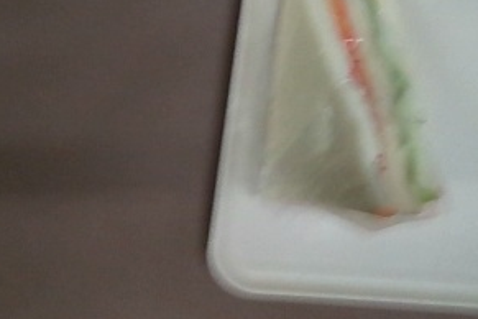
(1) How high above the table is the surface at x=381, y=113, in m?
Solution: 0.071
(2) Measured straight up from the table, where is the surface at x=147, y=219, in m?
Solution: 0.000
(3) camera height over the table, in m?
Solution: 0.366
